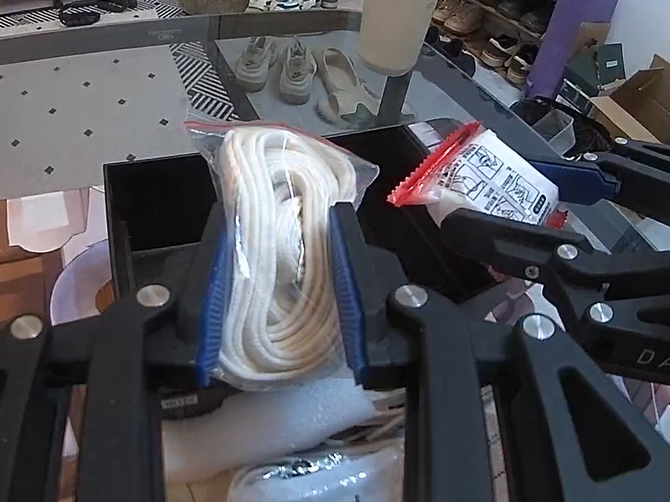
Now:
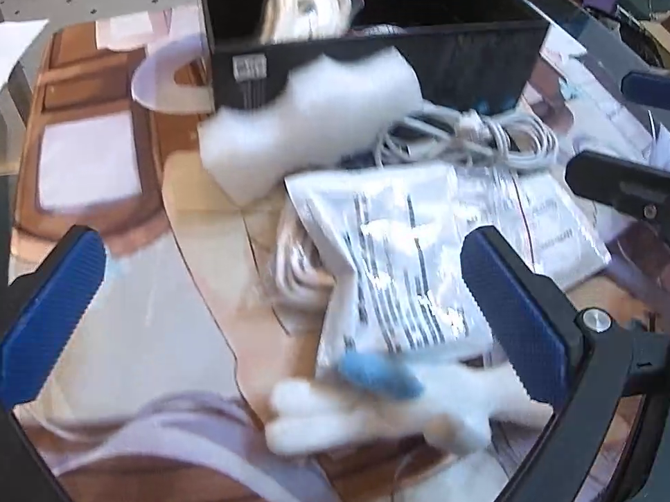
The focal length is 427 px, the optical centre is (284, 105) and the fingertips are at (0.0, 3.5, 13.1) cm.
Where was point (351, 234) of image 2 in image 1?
out of view
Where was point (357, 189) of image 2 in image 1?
[304, 497]
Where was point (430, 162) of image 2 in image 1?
[382, 443]
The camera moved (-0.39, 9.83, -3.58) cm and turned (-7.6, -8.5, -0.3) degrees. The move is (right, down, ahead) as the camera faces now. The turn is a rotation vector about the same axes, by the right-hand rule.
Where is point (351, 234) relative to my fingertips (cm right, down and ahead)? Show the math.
Same point in image 1: out of view, so can't triangulate
Depth ≈ 14.9 cm
Right of the camera ≈ 2.5 cm
Down from the camera ≈ 4.7 cm
Offset = (right, down, depth) - fingertips = (2.5, 4.7, 14.9) - (0.0, 3.5, 13.1) = (2.5, 1.2, 1.8) cm
If I closed now, would that point be between the fingertips? maybe
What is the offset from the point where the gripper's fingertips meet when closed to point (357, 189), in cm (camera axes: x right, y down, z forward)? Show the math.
Same point in image 1: (304, 497)
Lens distortion: too large to triangulate
Depth ≈ 16.1 cm
Right of the camera = (x - centre x) * depth / focal length = (357 - 284) * 16.1 / 427 = 2.8 cm
Down from the camera = (y - centre y) * depth / focal length = (189 - 105) * 16.1 / 427 = 3.2 cm
Offset = (right, down, depth) - fingertips = (2.8, 3.2, 16.1) - (0.0, 3.5, 13.1) = (2.8, -0.3, 3.0) cm
If I closed now, would that point be between the fingertips? no
